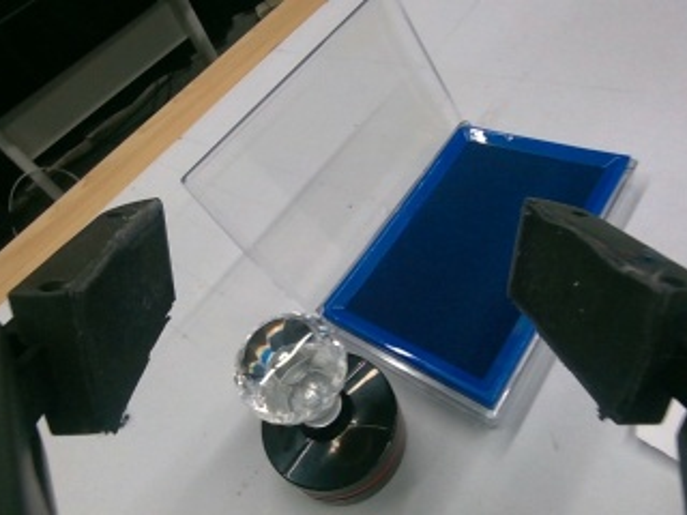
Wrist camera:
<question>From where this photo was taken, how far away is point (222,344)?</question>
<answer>around 233mm</answer>
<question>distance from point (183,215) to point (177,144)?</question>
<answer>around 85mm</answer>
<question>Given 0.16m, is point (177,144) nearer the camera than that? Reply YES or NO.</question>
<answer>NO</answer>
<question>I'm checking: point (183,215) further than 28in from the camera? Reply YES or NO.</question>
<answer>NO</answer>
